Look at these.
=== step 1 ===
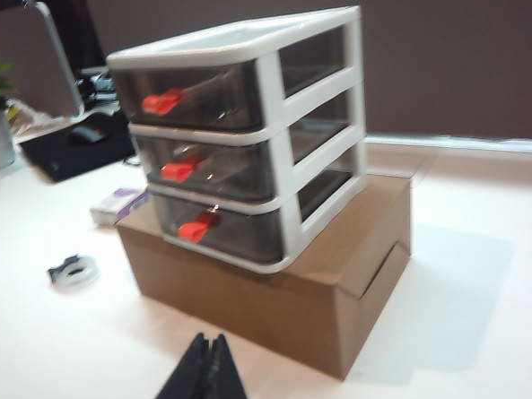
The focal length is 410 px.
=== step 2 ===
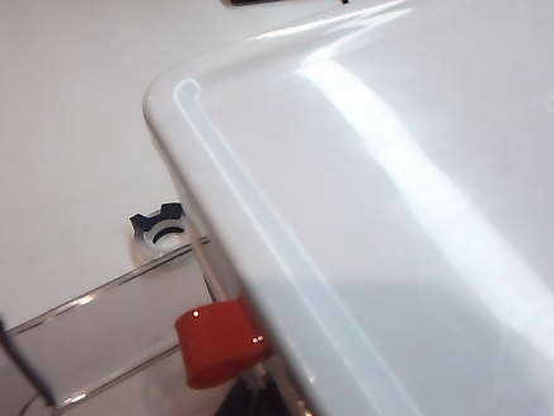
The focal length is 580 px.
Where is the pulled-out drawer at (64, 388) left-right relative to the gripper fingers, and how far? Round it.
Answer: 14 centimeters to the left, approximately.
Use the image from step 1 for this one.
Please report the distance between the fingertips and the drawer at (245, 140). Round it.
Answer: About 17 centimeters.
